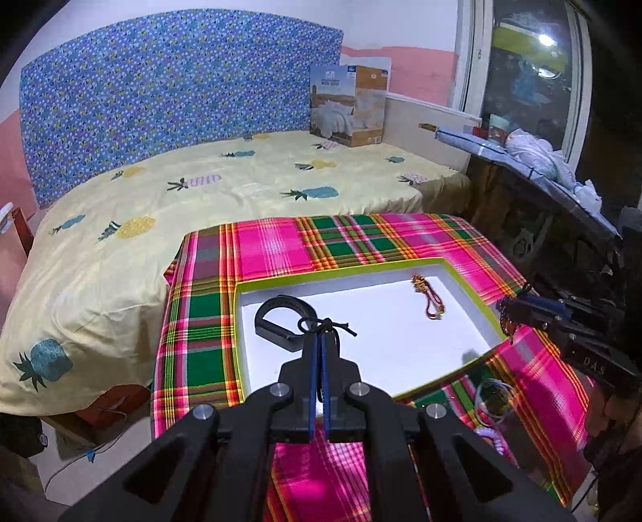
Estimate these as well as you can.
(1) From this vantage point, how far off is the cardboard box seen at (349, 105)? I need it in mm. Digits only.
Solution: 1131
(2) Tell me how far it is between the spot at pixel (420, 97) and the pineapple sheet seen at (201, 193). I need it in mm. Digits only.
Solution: 1356
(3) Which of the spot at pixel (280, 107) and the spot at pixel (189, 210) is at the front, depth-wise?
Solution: spot at pixel (189, 210)
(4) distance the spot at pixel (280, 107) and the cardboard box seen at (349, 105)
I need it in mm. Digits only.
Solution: 428
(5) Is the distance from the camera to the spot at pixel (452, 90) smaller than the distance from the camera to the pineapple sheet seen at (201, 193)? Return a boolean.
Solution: false
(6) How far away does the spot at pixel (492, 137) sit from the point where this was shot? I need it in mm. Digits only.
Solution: 599
